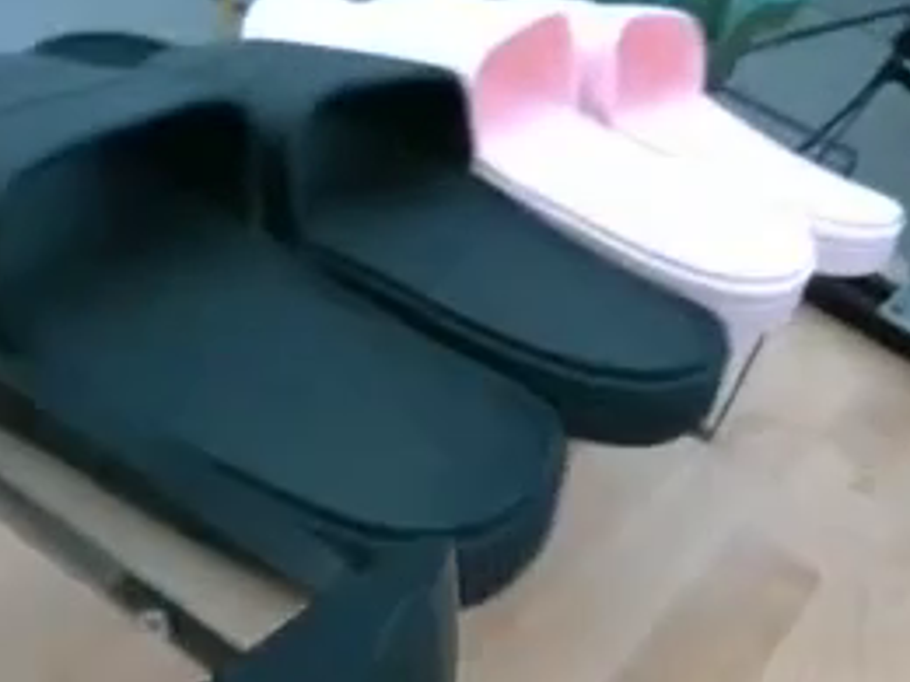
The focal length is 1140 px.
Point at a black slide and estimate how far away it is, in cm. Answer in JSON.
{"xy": [404, 225], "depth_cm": 33.7}
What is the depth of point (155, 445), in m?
0.22
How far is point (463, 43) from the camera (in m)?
0.40
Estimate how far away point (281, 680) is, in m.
0.07
